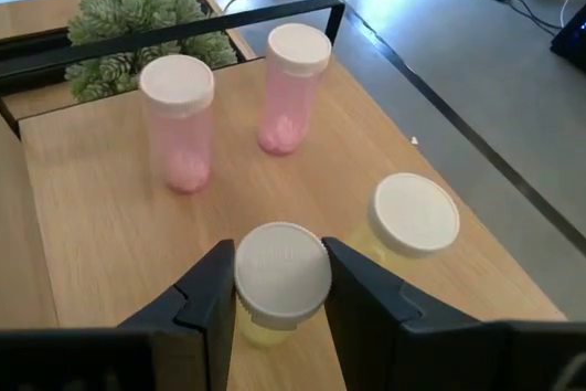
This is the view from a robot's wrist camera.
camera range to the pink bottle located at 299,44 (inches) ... 5.7
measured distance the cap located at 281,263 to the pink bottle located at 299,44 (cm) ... 9.5
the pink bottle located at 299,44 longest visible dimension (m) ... 0.064
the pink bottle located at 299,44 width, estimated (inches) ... 0.9
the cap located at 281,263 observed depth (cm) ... 9.5
